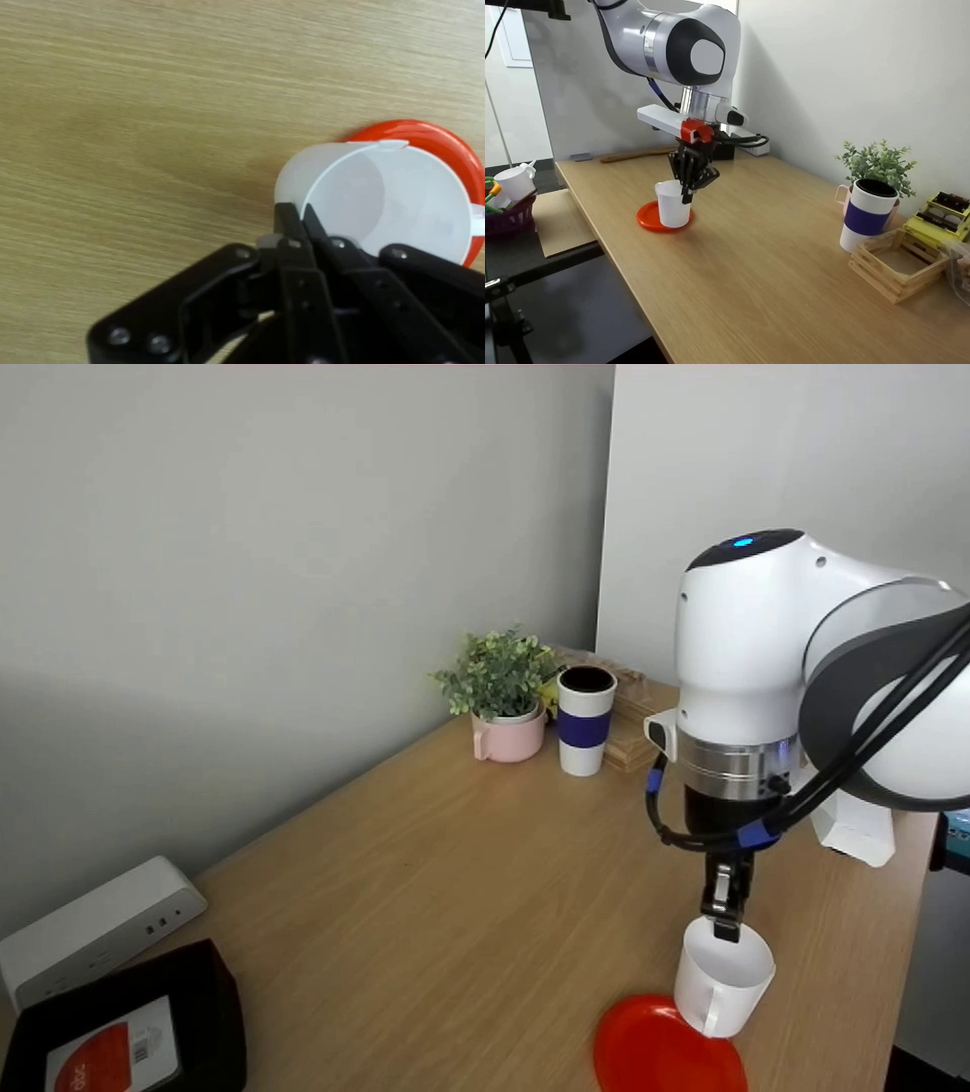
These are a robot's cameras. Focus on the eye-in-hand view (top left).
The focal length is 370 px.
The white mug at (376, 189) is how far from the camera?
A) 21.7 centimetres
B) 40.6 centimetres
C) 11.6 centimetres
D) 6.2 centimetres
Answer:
A) 21.7 centimetres
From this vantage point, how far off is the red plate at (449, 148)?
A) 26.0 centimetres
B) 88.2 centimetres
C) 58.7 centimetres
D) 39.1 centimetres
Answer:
A) 26.0 centimetres
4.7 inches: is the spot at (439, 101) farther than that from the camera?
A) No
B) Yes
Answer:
B) Yes
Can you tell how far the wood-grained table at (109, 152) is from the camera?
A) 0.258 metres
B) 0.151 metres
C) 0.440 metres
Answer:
A) 0.258 metres
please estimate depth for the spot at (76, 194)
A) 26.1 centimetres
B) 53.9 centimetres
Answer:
A) 26.1 centimetres
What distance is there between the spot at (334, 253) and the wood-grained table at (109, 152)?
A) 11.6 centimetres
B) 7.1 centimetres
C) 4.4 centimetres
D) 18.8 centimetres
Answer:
D) 18.8 centimetres
